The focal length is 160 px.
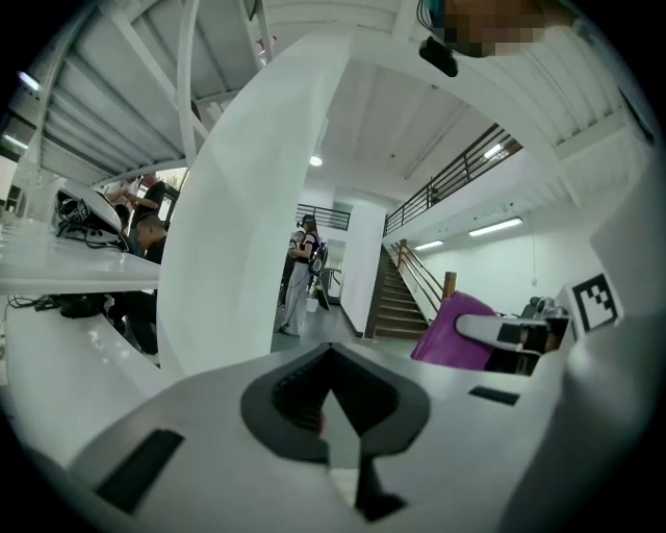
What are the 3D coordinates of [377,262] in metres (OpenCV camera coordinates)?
(0.702, -0.033, 2.370)

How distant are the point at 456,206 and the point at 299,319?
10.595 feet

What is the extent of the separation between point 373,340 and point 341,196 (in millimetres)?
5743

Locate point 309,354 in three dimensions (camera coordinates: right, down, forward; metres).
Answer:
(-0.013, 0.053, 0.085)

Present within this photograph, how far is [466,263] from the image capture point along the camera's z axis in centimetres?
301.7

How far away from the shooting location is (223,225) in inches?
10.13

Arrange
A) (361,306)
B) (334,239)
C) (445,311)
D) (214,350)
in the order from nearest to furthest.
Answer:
(445,311)
(214,350)
(361,306)
(334,239)

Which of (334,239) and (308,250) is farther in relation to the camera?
(334,239)

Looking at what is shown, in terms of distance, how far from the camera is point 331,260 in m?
5.744

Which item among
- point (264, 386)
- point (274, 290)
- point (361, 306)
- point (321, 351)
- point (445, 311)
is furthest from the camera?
point (361, 306)

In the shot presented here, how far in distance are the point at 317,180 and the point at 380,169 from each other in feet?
8.645

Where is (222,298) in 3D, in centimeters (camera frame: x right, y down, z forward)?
(-20.0, 6.1, 24.9)

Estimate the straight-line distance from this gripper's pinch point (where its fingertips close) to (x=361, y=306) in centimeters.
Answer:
240.9

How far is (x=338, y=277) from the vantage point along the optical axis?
457.7 centimetres

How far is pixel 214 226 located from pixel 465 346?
429mm

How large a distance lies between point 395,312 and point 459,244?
251.0 cm

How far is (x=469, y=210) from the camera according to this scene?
2135 millimetres

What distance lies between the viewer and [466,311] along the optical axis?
14.9 cm

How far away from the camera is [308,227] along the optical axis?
1950 millimetres

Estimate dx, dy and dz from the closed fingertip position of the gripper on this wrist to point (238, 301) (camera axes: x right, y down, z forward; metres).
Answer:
(-0.189, 0.018, 0.166)

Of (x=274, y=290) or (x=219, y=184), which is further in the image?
(x=274, y=290)

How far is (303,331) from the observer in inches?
82.29

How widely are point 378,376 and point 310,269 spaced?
6.130ft

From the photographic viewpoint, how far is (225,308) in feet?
0.820

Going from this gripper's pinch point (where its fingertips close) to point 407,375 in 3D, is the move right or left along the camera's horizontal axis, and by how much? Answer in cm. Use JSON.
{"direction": "right", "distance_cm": 2.5}

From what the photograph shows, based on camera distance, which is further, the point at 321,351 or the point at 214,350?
the point at 214,350

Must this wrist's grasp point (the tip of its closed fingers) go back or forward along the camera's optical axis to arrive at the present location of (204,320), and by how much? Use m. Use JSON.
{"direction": "forward", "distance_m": 0.133}
